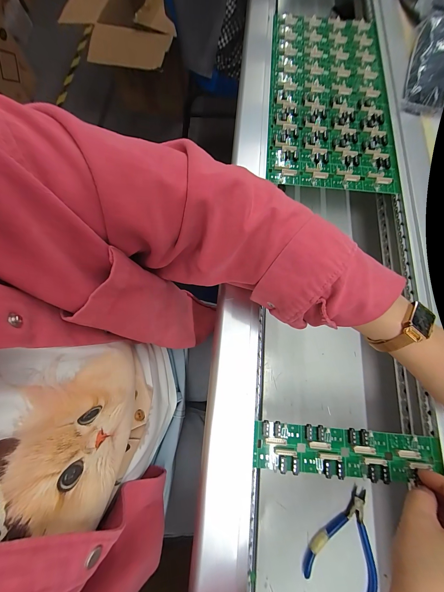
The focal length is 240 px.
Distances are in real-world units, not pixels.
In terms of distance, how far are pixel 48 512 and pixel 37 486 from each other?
21 mm

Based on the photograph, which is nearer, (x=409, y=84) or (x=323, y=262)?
(x=323, y=262)

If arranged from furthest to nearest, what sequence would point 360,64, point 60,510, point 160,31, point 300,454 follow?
point 160,31 → point 360,64 → point 300,454 → point 60,510

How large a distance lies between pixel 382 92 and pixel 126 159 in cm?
46.5

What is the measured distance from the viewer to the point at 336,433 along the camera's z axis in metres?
0.246

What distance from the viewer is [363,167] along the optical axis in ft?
1.136

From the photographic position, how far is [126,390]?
0.221m

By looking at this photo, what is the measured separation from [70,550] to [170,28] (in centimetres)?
156.4

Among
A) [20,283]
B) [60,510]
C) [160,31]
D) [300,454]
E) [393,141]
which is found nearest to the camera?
[20,283]

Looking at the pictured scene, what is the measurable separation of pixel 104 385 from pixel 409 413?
12.97 inches

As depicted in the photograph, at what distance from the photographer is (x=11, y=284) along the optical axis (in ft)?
0.447

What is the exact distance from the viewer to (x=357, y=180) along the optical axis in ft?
1.110

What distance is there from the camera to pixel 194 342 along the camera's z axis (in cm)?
36.8

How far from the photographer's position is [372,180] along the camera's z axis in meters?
0.339

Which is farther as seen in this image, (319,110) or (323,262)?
(319,110)

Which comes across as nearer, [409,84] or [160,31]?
[409,84]

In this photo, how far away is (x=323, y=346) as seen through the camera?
1.227 ft

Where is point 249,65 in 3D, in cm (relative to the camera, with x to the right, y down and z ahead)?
(9.0, -74.8, 79.2)

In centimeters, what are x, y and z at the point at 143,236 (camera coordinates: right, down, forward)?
(-5.3, -4.1, 16.6)

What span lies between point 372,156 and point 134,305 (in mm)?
386

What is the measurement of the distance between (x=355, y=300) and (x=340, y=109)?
358 mm

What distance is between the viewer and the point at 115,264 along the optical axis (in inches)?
6.43

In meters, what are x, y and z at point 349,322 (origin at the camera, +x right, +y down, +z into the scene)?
(0.105, 0.022, 0.201)
